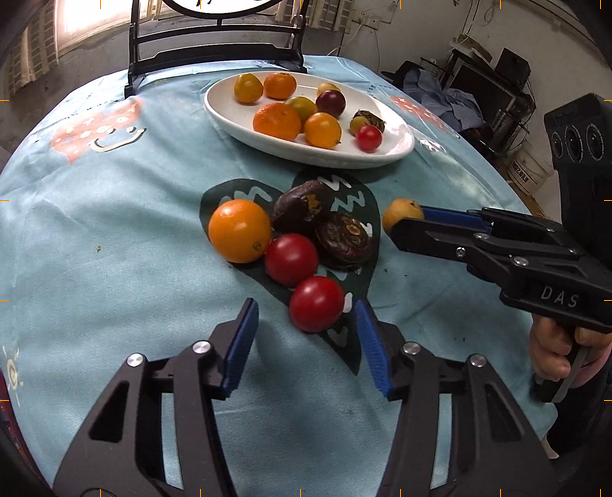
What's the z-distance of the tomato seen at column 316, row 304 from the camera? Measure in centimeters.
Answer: 11.4 centimetres
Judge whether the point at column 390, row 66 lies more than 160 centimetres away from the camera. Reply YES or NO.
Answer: NO
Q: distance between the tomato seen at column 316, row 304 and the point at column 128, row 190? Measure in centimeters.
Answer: 17.2 centimetres
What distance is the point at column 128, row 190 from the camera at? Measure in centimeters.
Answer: 15.0 centimetres
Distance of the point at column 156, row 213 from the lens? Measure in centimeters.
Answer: 14.6 centimetres
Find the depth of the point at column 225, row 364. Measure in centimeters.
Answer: 7.1 centimetres
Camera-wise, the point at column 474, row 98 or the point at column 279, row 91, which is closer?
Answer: the point at column 279, row 91
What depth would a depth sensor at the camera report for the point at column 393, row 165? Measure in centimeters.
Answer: 24.8 centimetres
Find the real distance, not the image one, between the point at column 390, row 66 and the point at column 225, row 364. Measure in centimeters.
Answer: 158.3 centimetres
